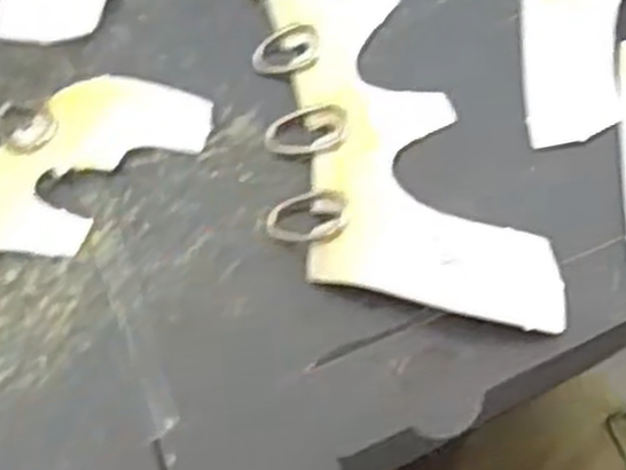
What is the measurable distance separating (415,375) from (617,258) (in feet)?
0.28

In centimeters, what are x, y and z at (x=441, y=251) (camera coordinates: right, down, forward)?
(4.7, 0.6, 33.2)

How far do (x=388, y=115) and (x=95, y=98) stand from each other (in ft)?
0.37

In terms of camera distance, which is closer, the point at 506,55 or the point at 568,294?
the point at 568,294

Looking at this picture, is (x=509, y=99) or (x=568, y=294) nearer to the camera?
(x=568, y=294)

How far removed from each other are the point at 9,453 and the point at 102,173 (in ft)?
0.34

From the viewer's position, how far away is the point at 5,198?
364mm

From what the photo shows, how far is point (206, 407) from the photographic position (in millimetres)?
335

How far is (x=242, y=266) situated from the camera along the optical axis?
0.35 meters

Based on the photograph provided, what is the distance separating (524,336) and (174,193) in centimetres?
14.2

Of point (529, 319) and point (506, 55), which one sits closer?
point (529, 319)

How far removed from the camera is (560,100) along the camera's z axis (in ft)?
1.16

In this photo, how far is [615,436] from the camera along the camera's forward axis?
485 mm

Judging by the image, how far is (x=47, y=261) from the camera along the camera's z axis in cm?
35.8

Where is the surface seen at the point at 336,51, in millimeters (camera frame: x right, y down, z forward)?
(9, -74, 368)

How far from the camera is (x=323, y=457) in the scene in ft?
1.05

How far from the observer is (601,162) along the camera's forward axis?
0.34 meters

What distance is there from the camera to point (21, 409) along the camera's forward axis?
0.35 m

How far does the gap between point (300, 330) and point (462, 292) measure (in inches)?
2.36

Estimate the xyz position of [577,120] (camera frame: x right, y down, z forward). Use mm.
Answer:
(104, -45, 350)

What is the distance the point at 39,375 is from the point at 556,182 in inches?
7.86
